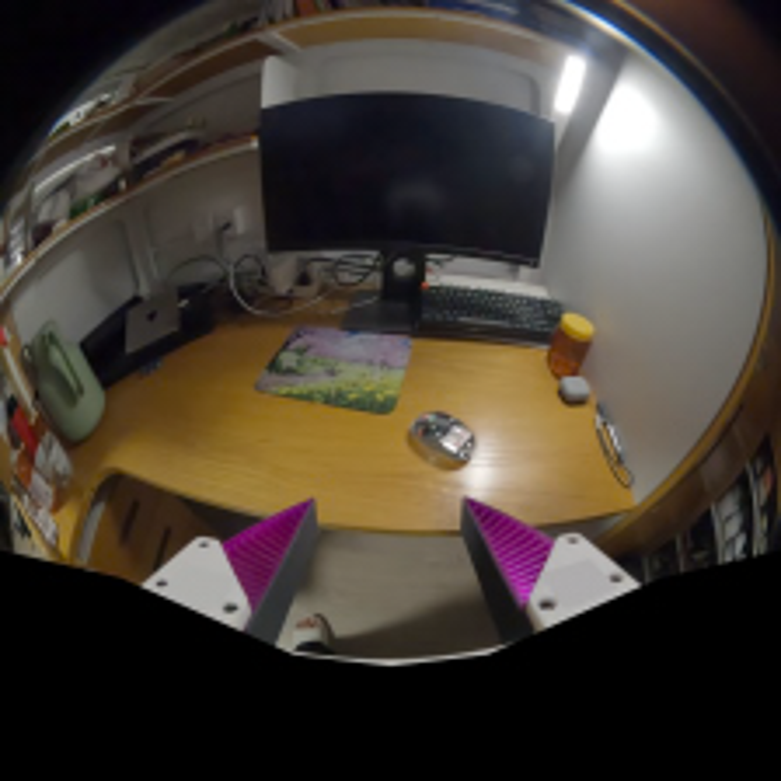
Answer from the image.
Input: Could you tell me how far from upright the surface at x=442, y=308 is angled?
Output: 77°
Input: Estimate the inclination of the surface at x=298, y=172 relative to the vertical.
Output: 2°
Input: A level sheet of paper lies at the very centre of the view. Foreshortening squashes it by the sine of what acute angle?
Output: 45°
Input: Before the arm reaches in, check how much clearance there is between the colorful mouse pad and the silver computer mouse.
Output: 2.3 inches
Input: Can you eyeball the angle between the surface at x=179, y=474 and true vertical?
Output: 90°
